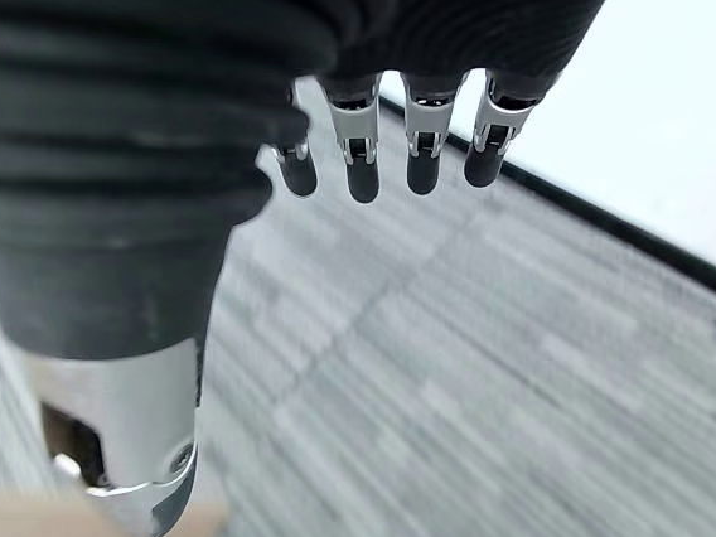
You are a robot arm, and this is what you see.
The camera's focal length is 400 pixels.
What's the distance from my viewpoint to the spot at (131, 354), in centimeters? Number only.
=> 8.7
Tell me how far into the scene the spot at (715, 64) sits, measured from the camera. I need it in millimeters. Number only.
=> 499
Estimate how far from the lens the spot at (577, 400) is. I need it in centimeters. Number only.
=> 62.8
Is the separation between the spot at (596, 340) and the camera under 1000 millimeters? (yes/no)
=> Yes.
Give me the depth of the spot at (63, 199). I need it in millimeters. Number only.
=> 47
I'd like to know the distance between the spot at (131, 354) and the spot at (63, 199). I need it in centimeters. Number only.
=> 5.1
